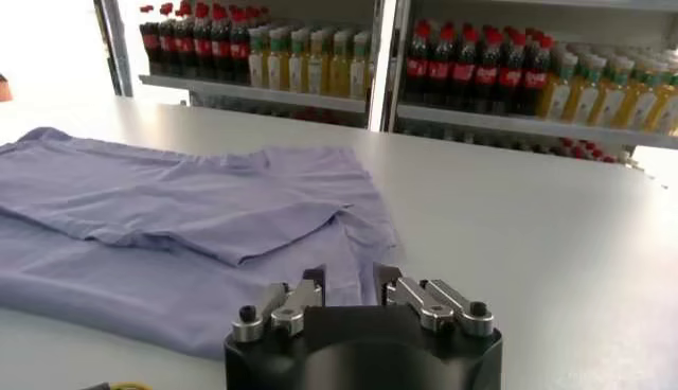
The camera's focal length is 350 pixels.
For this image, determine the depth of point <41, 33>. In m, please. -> 2.15 m.
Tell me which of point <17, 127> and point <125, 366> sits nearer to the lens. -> Point <125, 366> is in front.
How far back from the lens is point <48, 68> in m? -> Roughly 2.25 m from the viewpoint.
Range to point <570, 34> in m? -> I'd estimate 1.25 m.
